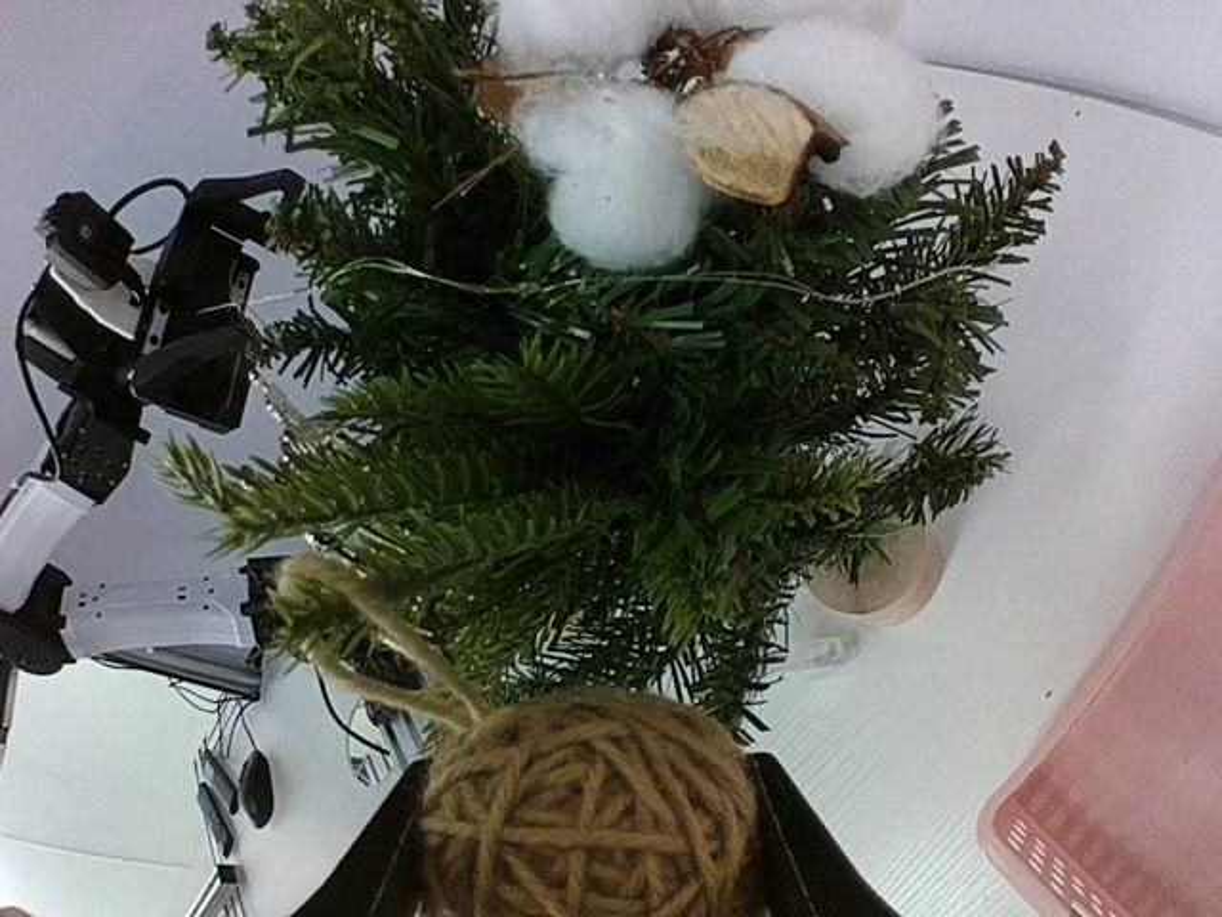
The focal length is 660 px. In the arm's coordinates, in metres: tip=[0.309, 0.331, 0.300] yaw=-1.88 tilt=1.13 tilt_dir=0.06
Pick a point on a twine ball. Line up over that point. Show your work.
Twine ball: at (600, 803)
Where the gripper would land: (593, 794)
Gap right in the image ≈ 0.016 m
Gap up in the image ≈ -0.002 m
Image right, in the arm's axes = (cos(yaw), sin(yaw)) = (cos(-1.88), sin(-1.88)) = (-0.304, -0.953)
Image up, in the arm's axes = (-sin(yaw), cos(yaw)) = (0.953, -0.304)
Move = gap right × image right + gap up × image up = 0.016 × (-0.304, -0.953) + (-0.002) × (0.953, -0.304) = (-0.007, -0.015) m
Goal = tip + move = (0.309, 0.331) + (-0.007, -0.015) = (0.302, 0.316) m
Distance to move = √((-0.007)² + (-0.015)²) = 0.017 m
Already lined up (within 0.02 m)? 0.017 < 0.02, so yes
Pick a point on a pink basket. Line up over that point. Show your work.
Pink basket: at (1104, 830)
Where the gripper would land: (593, 794)
Gap right in the image ≈ 0.090 m
Gap up in the image ≈ -0.052 m
Image right, in the arm's axes = (cos(yaw), sin(yaw)) = (cos(-1.88), sin(-1.88)) = (-0.304, -0.953)
Image up, in the arm's axes = (-sin(yaw), cos(yaw)) = (0.953, -0.304)
Move = gap right × image right + gap up × image up = 0.090 × (-0.304, -0.953) + (-0.052) × (0.953, -0.304) = (-0.077, -0.070) m
Goal = tip + move = (0.309, 0.331) + (-0.077, -0.070) = (0.232, 0.261) m
Distance to move = √((-0.077)² + (-0.070)²) = 0.104 m
Already lined up (within 0.02 m)? 0.104 ≥ 0.02, so no
